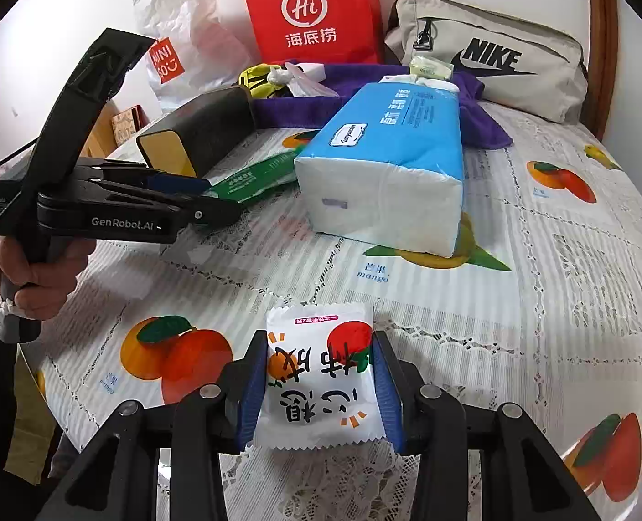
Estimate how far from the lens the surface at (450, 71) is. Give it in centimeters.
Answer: 26.4
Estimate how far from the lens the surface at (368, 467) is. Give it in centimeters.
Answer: 8.8
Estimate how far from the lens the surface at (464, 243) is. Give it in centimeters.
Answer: 15.6
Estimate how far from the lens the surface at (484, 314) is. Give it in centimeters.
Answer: 12.3
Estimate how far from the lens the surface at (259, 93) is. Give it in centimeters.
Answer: 32.7
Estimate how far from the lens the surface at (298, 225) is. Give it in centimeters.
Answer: 18.5
